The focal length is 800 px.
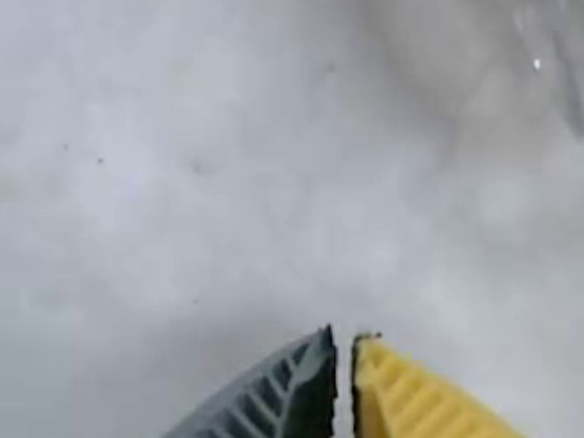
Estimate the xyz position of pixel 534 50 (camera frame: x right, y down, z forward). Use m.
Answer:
(0.043, -0.030, 0.138)

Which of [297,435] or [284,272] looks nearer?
[297,435]

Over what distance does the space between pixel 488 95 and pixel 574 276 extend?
0.116 ft

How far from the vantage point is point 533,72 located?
0.14m

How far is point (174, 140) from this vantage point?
155mm

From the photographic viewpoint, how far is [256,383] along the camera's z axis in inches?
4.58

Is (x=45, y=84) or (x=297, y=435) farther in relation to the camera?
(x=45, y=84)

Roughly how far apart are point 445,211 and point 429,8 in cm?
3.7

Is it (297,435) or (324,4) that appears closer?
(297,435)

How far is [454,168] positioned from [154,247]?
0.190 ft

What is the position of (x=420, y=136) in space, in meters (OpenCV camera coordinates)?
(0.023, -0.015, 0.143)

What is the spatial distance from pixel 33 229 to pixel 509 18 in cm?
9.7

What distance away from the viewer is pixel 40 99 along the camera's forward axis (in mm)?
163

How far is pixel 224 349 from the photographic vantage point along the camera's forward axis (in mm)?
151

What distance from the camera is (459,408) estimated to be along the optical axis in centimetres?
10.9

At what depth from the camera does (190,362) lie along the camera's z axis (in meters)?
0.15

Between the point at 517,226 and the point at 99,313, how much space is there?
0.08 m

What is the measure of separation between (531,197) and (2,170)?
0.329 feet

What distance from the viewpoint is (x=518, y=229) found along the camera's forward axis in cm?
13.8

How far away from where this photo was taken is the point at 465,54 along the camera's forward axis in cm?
14.1

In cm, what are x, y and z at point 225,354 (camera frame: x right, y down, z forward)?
(-1.2, 2.5, 15.1)
